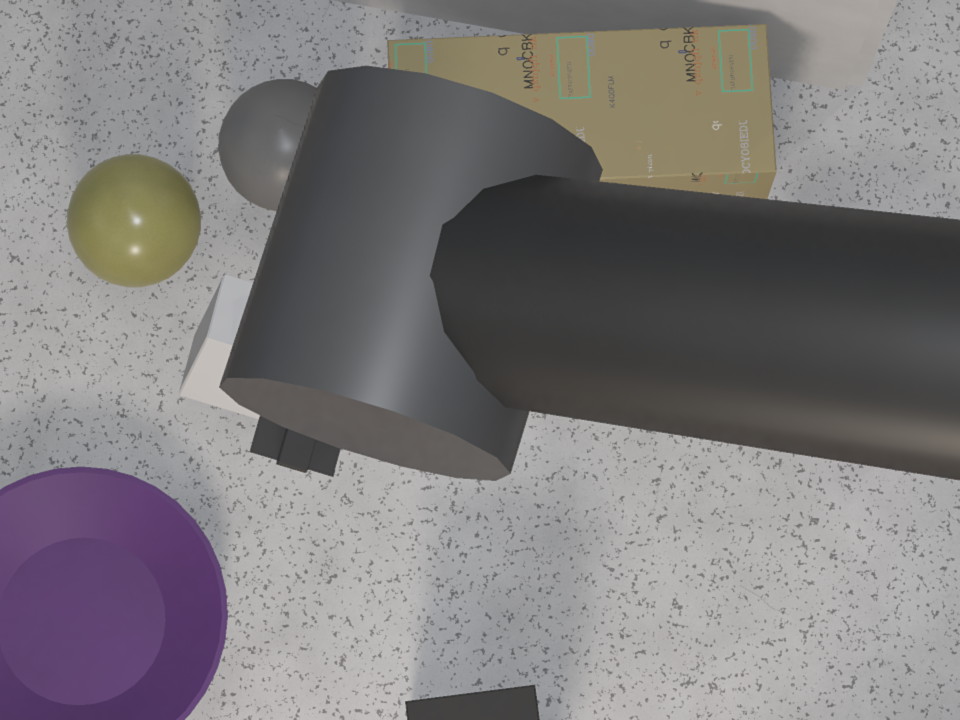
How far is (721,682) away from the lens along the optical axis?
1.380 metres

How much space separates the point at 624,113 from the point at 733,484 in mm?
199

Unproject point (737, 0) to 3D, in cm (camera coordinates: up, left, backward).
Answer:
(17.3, -12.4, -134.8)

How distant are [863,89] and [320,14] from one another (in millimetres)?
284

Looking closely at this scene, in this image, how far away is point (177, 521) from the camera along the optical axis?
4.525 feet

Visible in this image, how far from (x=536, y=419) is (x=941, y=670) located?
0.236m

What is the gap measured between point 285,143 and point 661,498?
25.7 cm

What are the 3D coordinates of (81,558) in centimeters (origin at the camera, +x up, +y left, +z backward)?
(-9.9, 19.8, -139.1)

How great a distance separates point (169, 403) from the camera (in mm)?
1412

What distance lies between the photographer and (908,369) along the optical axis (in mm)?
867

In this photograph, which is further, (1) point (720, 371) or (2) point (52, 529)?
(2) point (52, 529)

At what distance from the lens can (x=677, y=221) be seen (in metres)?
0.927

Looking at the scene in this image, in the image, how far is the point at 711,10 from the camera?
1.368 metres

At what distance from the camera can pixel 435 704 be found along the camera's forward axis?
4.289ft

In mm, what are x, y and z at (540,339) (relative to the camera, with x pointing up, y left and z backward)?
(7, -20, -942)

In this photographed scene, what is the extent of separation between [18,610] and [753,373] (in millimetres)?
594

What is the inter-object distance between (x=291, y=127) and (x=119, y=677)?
0.283m

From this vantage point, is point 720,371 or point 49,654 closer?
point 720,371

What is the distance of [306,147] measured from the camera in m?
1.002

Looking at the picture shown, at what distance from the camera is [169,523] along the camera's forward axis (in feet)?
4.532
